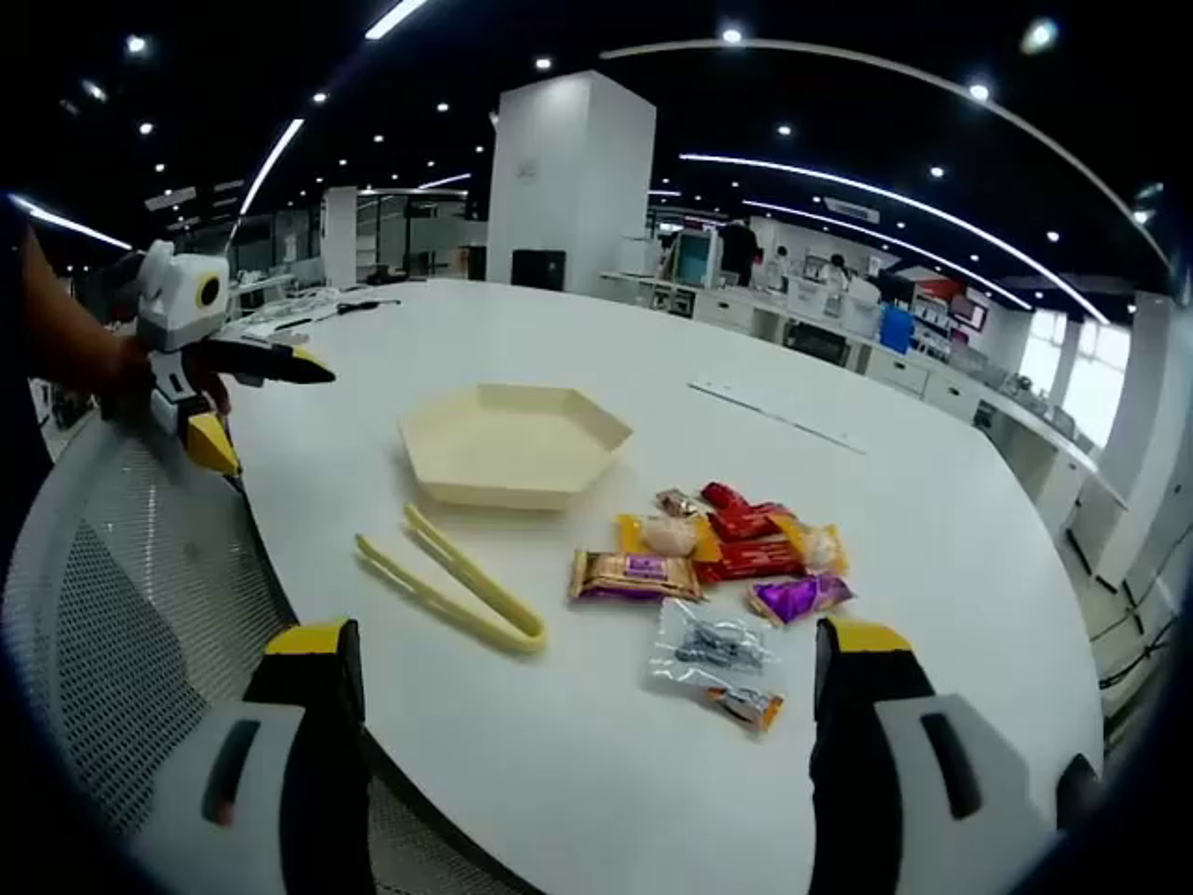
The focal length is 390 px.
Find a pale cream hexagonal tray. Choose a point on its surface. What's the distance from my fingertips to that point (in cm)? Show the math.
Where the fingertips would meet: at (622, 613), depth ≈ 12.8 cm
Pale cream hexagonal tray: at (487, 446), depth ≈ 37.1 cm
Forward = object depth - fingertip depth = 37.1 - 12.8 = 24.3 cm
Right of the fingertips ≈ -11.0 cm
Down from the fingertips ≈ -6.1 cm
Total distance = √(forward² + right² + down²) = √(24.3² + (-11.0)² + (-6.1)²) = 27.4 cm
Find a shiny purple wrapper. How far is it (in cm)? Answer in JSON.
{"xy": [780, 601], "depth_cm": 22.0}
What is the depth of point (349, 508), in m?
0.275
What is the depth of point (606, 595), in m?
0.237
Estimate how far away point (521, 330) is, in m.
0.819
